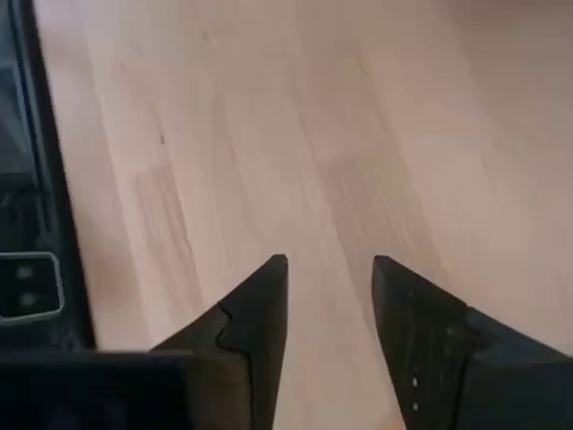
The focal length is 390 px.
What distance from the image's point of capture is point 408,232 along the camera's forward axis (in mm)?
202

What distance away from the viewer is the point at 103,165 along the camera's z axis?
0.285m

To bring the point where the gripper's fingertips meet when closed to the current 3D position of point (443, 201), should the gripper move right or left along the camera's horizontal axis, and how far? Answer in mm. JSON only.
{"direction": "right", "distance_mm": 68}

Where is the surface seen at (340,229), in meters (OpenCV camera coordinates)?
(0.030, 0.008, 0.215)

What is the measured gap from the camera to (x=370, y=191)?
0.211 meters

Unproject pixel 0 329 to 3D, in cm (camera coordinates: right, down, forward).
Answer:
(-17.1, 6.8, 23.4)

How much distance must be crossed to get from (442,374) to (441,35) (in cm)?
19.7

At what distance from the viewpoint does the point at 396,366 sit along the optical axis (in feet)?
0.279

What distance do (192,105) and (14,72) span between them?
0.587 feet

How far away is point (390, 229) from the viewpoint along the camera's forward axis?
0.205 meters

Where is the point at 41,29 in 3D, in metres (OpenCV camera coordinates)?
(-0.203, -0.154, 0.323)

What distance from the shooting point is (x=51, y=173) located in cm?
30.1

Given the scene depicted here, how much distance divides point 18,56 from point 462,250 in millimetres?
369

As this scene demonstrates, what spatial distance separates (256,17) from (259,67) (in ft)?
0.113

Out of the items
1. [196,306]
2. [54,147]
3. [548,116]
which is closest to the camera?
[548,116]

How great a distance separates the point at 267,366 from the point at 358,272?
14.2cm

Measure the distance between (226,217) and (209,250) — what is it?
2.3cm

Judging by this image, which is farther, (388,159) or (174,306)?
(174,306)

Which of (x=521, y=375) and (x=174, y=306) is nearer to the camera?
(x=521, y=375)

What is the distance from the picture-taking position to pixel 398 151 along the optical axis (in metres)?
0.209

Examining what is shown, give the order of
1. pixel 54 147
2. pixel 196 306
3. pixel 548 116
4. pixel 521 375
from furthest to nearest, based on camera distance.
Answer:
pixel 54 147, pixel 196 306, pixel 548 116, pixel 521 375

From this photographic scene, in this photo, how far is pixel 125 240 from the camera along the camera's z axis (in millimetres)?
270

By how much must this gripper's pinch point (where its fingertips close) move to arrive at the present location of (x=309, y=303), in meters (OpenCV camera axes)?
(0.000, 0.032, 0.109)

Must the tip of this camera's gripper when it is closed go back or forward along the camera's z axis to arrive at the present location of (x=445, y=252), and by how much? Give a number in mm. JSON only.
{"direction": "forward", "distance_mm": 85}

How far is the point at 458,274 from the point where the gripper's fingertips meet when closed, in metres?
0.110

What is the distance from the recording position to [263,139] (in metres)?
0.239

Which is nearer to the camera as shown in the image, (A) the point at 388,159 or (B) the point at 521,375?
(B) the point at 521,375
